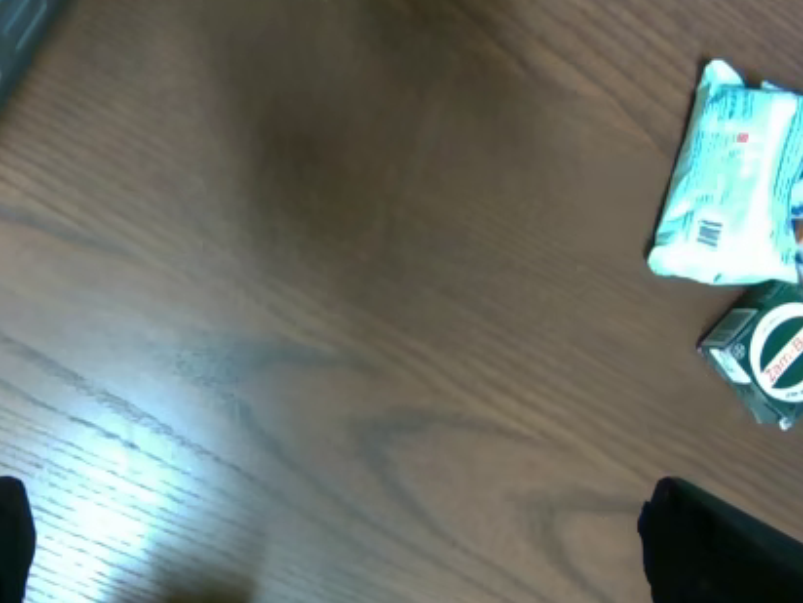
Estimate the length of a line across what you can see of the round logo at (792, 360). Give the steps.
True span ≈ 5.5 cm
Endpoints: (792, 303), (792, 401)
Span in pixels = 401 - 303 = 98 px
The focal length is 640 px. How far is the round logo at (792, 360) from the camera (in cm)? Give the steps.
Distance = focal length · true span / span in pixels = 640 · 5.5 / 98 = 35.9 cm
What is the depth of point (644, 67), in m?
0.363
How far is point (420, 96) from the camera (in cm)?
34.3
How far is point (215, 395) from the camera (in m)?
0.330
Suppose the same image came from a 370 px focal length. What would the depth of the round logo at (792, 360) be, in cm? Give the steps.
Distance = focal length · true span / span in pixels = 370 · 5.5 / 98 = 20.8 cm
